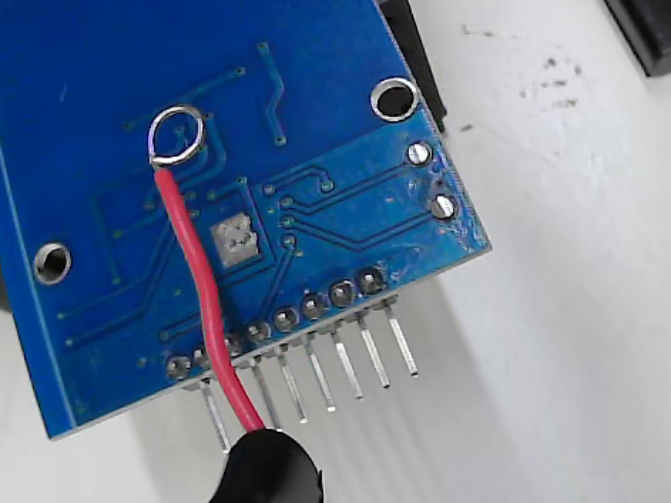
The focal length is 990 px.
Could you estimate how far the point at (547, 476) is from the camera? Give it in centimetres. 22.7
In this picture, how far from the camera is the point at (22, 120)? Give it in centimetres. 19.0
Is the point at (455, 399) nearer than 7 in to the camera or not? no
